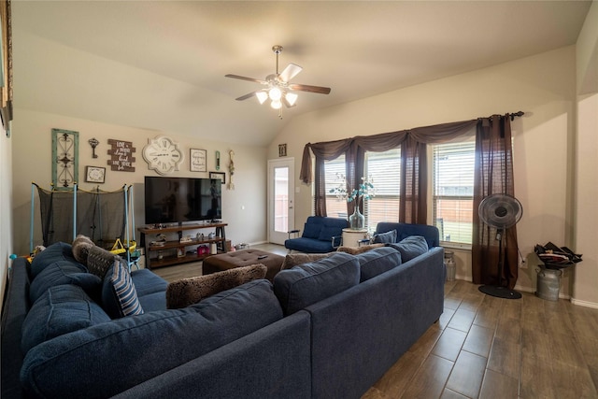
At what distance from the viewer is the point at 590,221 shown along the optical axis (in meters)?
2.91

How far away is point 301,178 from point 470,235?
3.26 metres

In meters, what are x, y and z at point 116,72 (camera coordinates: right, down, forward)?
(-2.54, -1.77, 3.66)

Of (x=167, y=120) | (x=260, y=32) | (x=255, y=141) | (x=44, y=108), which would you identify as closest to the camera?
(x=260, y=32)

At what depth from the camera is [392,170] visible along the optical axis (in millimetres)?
4613

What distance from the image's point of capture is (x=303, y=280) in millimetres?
1336

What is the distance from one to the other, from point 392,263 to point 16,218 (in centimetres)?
491

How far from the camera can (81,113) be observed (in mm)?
3990

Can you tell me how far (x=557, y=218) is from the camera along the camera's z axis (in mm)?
3232

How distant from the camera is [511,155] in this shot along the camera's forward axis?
11.1 ft

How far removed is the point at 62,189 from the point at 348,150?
463 centimetres

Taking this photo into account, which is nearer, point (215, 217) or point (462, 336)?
point (462, 336)

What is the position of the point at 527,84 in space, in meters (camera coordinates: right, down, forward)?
(2.94, -1.48, 3.38)

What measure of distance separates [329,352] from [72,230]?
4170 millimetres

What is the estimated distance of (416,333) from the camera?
2.15 m

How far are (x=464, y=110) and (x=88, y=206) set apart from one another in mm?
5687

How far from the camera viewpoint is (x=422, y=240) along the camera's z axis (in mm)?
2633

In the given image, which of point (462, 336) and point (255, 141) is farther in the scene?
point (255, 141)

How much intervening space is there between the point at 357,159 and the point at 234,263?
295 cm

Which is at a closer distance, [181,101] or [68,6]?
[68,6]

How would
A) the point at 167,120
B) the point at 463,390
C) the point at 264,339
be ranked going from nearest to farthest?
the point at 264,339
the point at 463,390
the point at 167,120

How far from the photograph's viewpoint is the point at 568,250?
3029mm

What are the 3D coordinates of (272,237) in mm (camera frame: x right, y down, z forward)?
(-666, 959, 6574)
